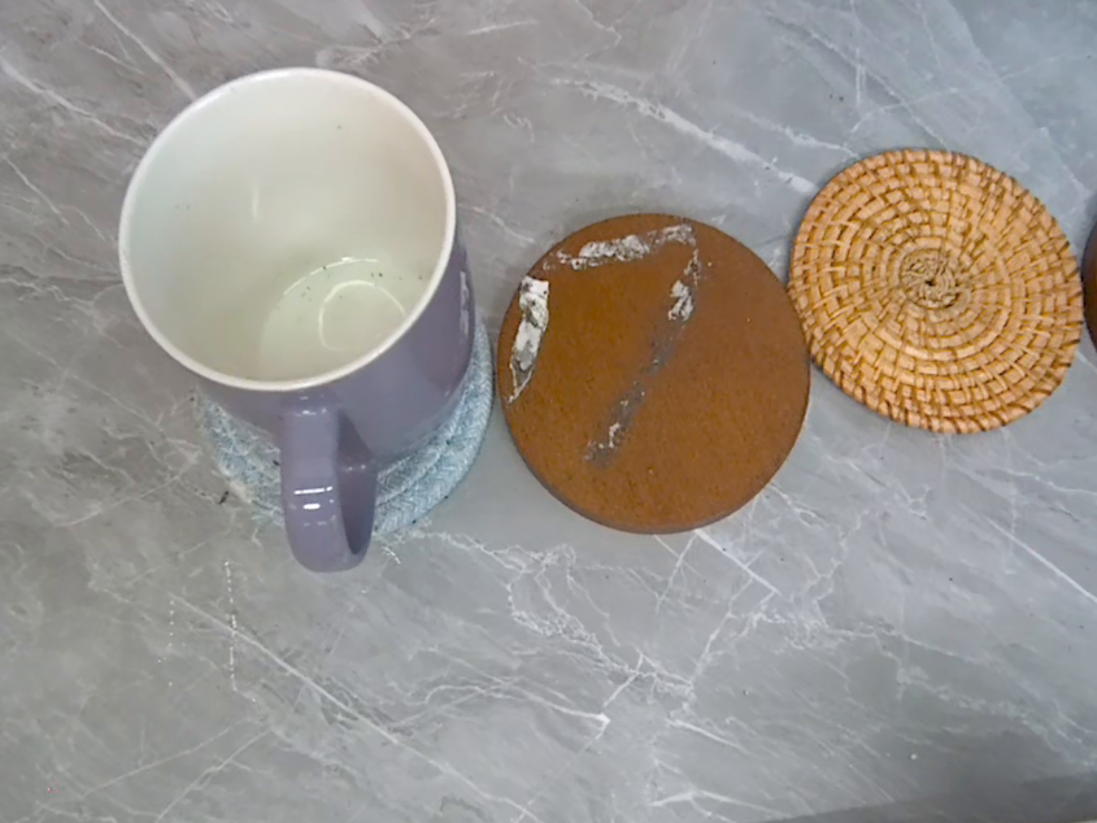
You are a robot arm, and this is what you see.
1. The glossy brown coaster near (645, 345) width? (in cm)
About 10.6 cm across.
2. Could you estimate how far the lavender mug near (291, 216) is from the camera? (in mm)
Roughly 280 mm.
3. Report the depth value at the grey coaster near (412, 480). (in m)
0.297 m from the camera.
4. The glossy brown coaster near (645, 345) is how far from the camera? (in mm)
Close to 305 mm.
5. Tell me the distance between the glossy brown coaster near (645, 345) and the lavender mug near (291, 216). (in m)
~0.123 m
